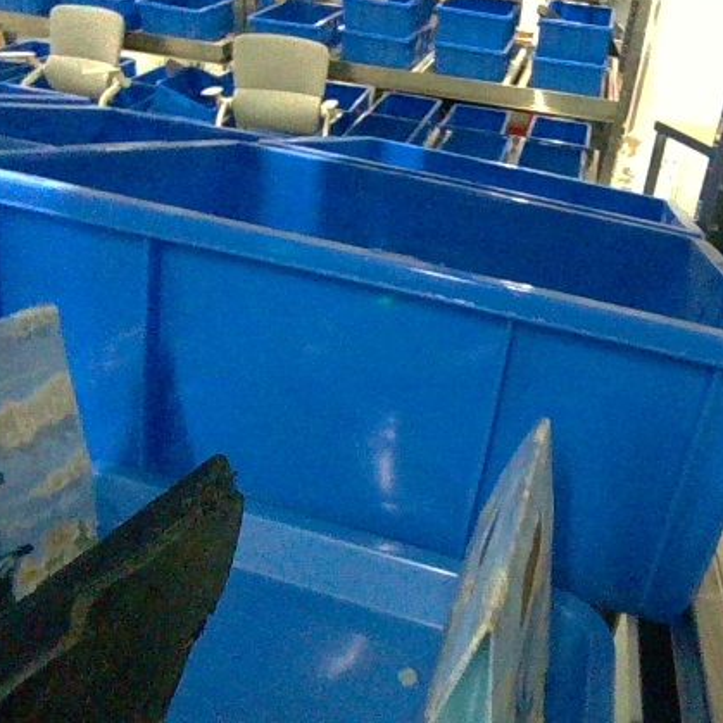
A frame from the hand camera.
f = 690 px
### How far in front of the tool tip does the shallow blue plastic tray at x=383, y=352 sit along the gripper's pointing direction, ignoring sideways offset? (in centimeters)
Approx. 21.6 cm.

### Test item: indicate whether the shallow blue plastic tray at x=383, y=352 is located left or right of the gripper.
Left.

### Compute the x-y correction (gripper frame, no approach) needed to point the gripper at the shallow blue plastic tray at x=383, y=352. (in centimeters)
Left: 5.4 cm / down: 11.7 cm.

